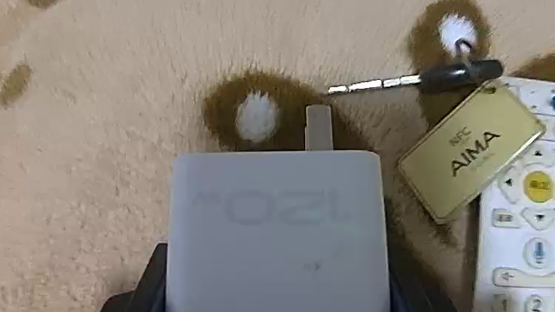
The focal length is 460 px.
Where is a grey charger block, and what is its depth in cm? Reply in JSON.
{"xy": [278, 296], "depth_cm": 9.6}
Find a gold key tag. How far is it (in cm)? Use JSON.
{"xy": [491, 126], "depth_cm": 14.7}
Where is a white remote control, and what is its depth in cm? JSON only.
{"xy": [533, 234], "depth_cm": 13.3}
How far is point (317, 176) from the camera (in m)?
0.11
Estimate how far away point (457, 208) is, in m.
0.15
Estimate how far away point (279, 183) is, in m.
0.11
